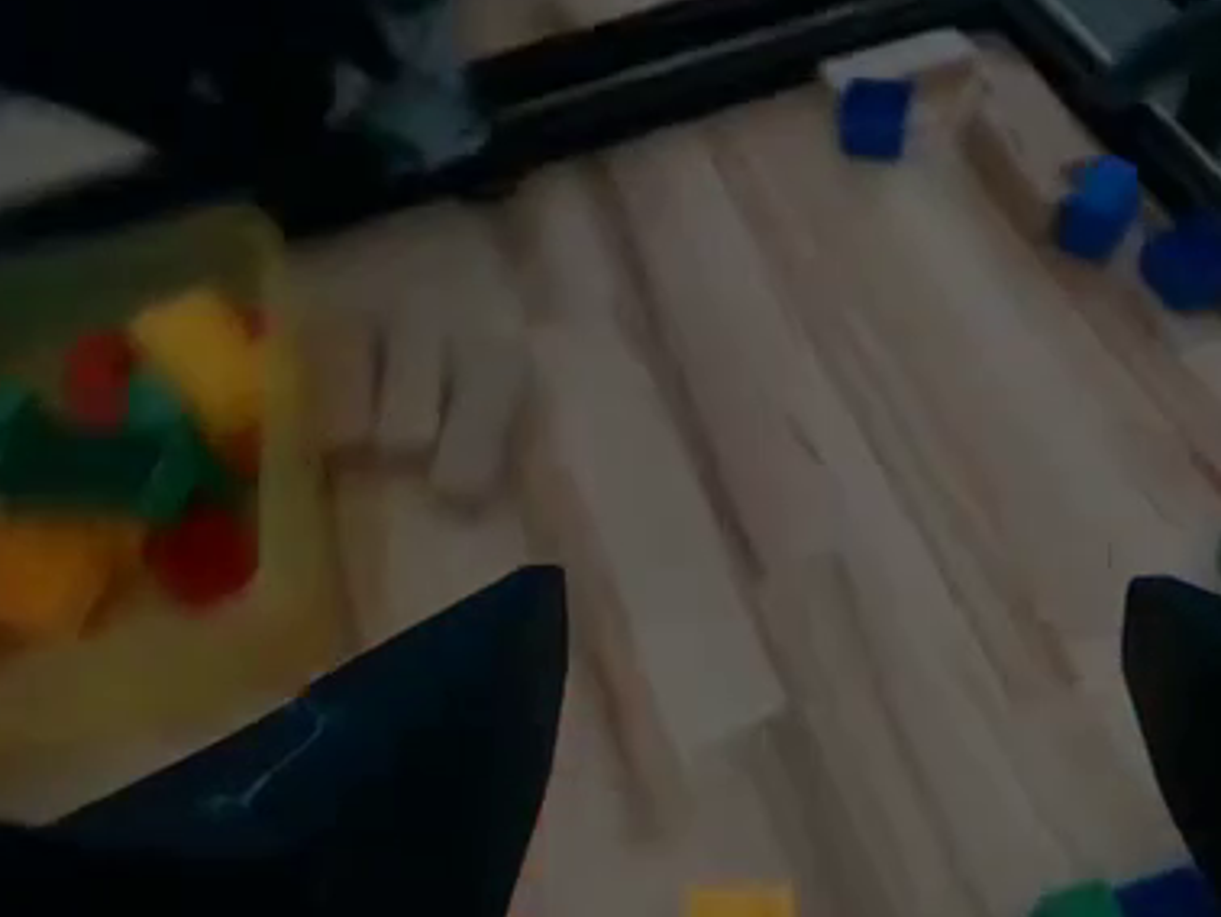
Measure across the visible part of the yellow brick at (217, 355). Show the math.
True size ≈ 3.2 cm
Endpoints: (175, 384), (247, 336)
Apparent size = √((247 - 175)² + (384 - 336)²) = 87 px
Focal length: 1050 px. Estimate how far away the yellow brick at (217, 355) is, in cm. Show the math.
Distance from the camera = focal length × true size / apparent size = 1050 × 3.2 / 87 = 38.6 cm
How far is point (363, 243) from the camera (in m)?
0.503
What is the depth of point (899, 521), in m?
0.401
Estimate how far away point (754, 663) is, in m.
0.372
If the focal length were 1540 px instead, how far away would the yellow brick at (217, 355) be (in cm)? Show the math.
Distance from the camera = focal length × true size / apparent size = 1540 × 3.2 / 87 = 56.6 cm
